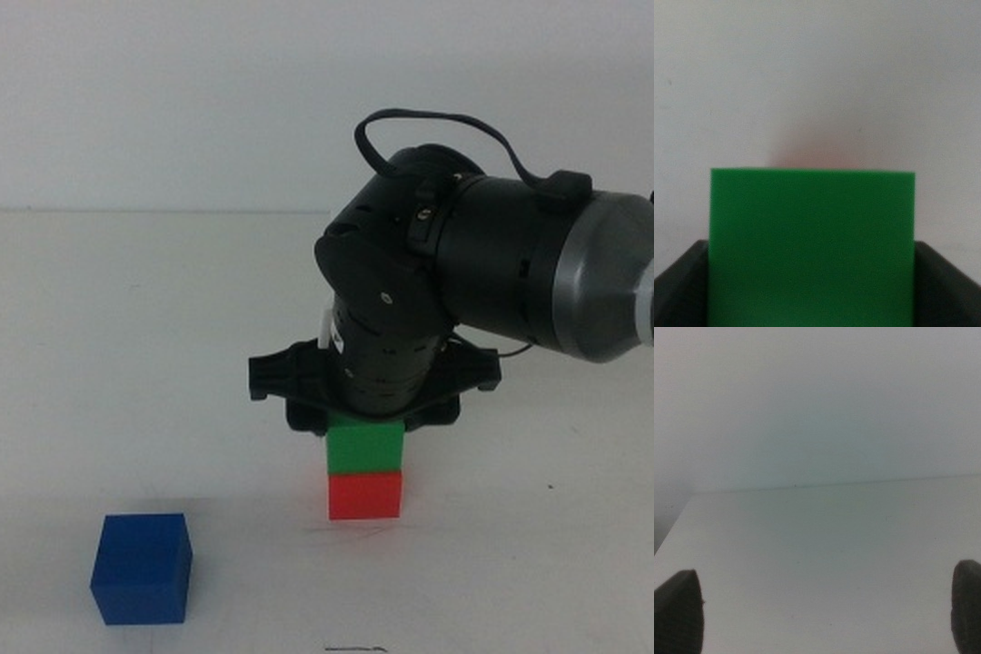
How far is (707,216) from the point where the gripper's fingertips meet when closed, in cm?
9.9

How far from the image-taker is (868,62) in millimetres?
206

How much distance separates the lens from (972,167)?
20.9 centimetres

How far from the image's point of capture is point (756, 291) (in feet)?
0.34

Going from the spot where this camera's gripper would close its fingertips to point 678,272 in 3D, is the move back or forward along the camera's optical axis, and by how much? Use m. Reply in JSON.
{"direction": "back", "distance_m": 0.026}

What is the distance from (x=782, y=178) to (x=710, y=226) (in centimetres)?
2.3

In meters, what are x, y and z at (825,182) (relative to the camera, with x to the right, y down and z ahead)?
(0.002, 0.005, 0.106)

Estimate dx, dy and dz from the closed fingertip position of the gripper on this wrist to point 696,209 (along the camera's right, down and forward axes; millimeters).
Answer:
(-58, -8, 83)

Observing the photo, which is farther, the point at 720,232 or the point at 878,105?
the point at 878,105

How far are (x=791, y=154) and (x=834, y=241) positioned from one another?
100 mm

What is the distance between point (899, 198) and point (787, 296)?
0.125 ft

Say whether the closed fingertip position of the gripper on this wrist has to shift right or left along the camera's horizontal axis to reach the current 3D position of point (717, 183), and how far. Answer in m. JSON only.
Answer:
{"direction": "left", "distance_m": 0.024}

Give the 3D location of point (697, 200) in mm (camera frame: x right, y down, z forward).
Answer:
(-60, 18, 201)

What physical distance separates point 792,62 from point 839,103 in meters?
0.03

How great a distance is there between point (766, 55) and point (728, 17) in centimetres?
2.6

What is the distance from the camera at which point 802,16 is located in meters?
0.20

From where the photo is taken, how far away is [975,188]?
21.0cm

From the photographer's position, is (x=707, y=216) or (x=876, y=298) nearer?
(x=876, y=298)

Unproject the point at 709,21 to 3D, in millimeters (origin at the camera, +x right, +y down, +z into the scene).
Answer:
(-53, -69, 196)

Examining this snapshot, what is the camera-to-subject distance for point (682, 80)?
0.647ft

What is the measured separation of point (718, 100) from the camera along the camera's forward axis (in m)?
0.20

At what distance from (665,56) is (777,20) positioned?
0.190 ft

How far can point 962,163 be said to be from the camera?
0.21 meters

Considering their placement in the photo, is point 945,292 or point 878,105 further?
point 878,105

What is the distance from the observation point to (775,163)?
0.659 feet
